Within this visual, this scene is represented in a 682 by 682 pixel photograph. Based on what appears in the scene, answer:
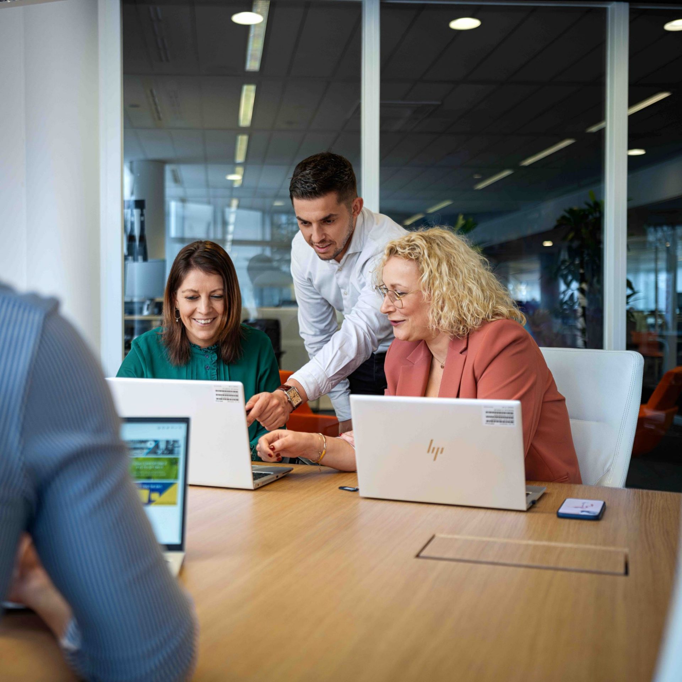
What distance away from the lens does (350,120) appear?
13.6 ft

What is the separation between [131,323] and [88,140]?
1.06 m

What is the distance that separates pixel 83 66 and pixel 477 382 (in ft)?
10.1

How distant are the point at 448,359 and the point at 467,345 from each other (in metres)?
0.07

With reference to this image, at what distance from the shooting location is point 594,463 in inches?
83.2

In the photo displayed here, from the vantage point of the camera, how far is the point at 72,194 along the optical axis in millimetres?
3832

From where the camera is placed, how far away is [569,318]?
4.27m

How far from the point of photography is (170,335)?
267 centimetres

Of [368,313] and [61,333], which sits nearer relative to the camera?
[61,333]

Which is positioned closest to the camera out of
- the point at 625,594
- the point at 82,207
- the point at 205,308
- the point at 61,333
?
the point at 61,333

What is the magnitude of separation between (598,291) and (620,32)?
1.53 metres

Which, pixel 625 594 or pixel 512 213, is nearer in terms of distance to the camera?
pixel 625 594

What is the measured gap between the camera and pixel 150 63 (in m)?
4.06

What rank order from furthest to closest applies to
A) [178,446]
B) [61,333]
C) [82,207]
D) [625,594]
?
[82,207], [178,446], [625,594], [61,333]

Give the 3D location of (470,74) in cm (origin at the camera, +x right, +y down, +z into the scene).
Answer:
(77, -158, 417)

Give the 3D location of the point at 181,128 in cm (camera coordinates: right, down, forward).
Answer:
(-93, -124, 408)

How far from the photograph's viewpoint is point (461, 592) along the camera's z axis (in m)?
1.12

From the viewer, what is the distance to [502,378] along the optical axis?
1.93 metres

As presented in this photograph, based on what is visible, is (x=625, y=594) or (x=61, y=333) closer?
(x=61, y=333)

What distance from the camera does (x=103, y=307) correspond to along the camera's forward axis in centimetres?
409

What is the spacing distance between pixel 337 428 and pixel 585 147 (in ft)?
7.76

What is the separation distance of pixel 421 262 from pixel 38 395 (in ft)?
5.76

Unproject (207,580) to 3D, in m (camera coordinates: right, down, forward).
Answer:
(-0.22, 0.40, 1.17)
